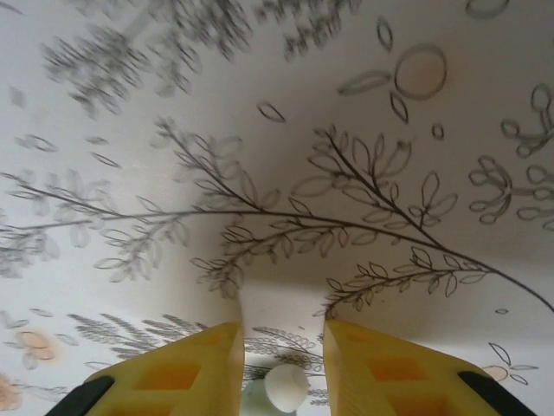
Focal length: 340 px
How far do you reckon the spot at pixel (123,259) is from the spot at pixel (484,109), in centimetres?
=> about 8.8 centimetres
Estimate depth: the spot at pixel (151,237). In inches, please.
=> about 3.2 inches
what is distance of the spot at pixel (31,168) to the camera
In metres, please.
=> about 0.075 metres
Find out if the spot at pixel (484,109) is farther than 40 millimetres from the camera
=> yep
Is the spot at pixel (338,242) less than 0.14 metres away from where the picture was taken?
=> yep
